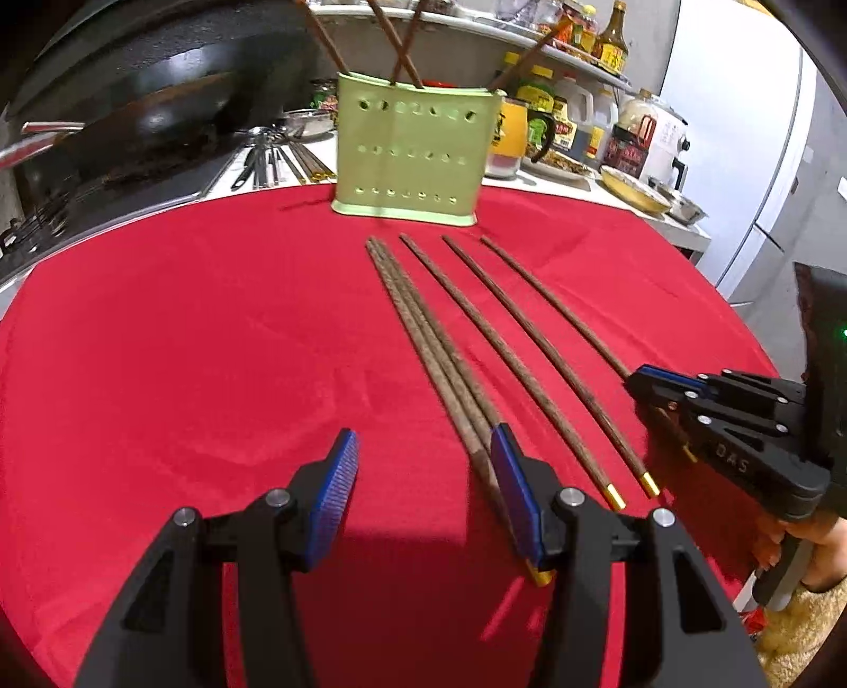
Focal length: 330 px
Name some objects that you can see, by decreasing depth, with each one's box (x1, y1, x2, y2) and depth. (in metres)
yellow bowl: [600, 166, 671, 214]; 0.500 m
small metal bowl: [275, 108, 335, 140]; 0.462 m
yellow mug: [485, 98, 555, 178]; 0.356 m
green plastic basket: [332, 74, 503, 226]; 0.236 m

